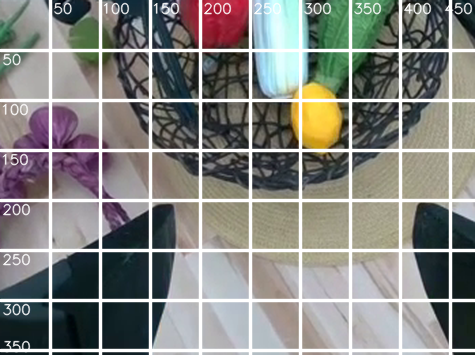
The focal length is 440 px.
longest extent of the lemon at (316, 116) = 7.2 cm
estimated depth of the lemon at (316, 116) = 43.1 cm
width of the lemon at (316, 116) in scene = 4.9 cm
